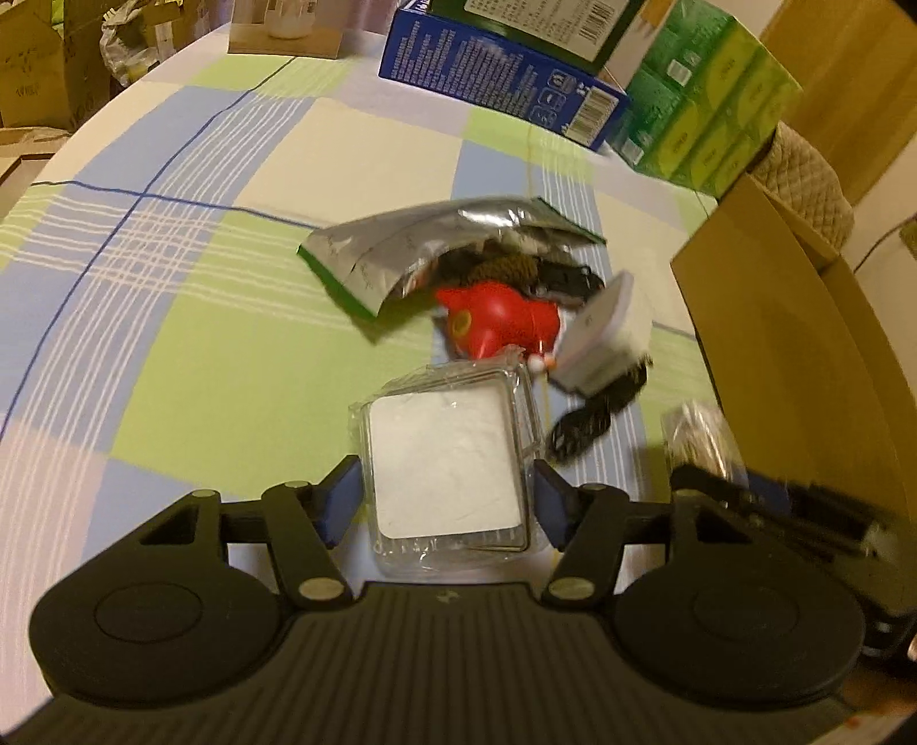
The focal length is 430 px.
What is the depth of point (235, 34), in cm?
33.1
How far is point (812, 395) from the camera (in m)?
0.21
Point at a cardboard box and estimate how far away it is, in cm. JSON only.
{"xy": [431, 53], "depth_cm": 37.5}
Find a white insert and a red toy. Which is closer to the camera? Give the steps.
White insert: at (444, 454), depth ≈ 14.2 cm
Red toy: at (488, 316), depth ≈ 21.3 cm
Compare the depths: 14.2 < 21.3
Answer: white insert
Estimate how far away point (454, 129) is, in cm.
38.0
